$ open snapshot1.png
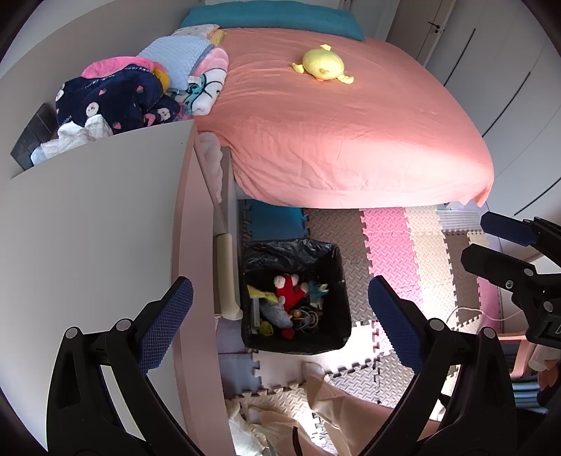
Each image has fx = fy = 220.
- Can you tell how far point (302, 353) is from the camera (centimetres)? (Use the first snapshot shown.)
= 58.5
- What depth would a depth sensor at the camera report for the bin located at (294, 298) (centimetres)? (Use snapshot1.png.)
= 77.8
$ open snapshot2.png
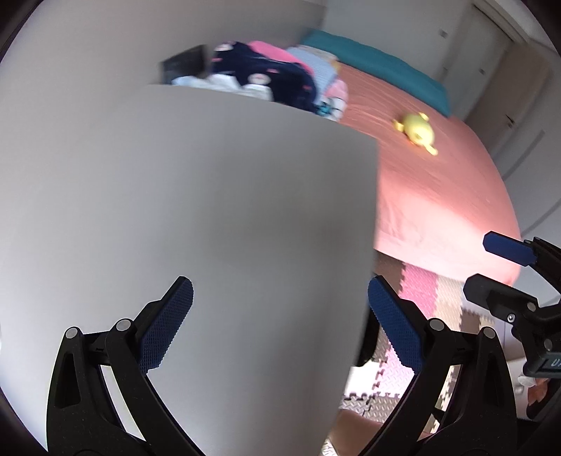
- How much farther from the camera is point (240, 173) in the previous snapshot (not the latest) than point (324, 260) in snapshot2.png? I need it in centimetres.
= 51.6
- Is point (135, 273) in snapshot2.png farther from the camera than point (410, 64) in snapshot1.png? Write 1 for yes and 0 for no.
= 0
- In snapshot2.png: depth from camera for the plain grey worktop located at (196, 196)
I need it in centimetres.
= 22.1
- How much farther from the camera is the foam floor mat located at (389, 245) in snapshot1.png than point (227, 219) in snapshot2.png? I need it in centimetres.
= 79.2
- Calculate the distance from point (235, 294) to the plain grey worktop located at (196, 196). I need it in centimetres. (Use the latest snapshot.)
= 11.3
